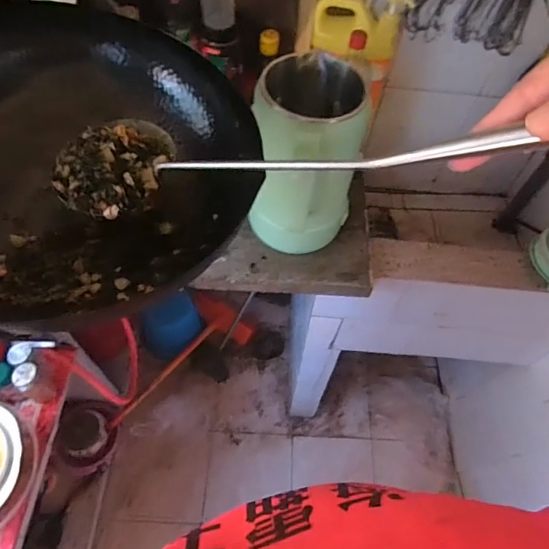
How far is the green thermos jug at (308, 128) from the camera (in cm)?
62.7
